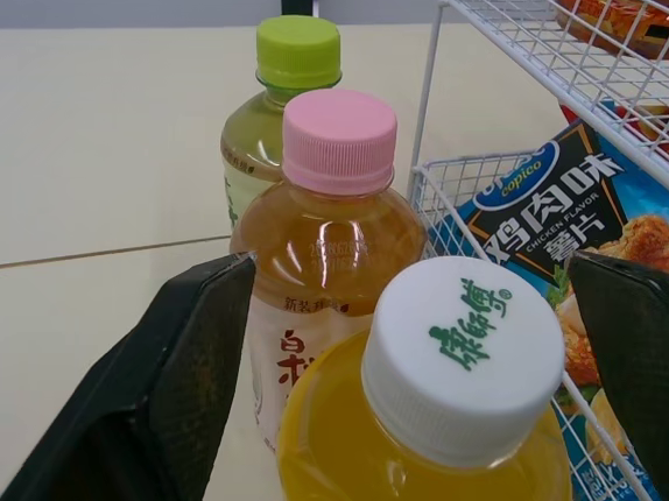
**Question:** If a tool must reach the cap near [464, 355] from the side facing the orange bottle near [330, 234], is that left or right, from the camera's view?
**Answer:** Left.

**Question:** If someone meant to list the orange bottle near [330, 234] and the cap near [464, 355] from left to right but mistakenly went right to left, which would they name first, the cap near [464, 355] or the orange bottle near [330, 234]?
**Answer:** The cap.

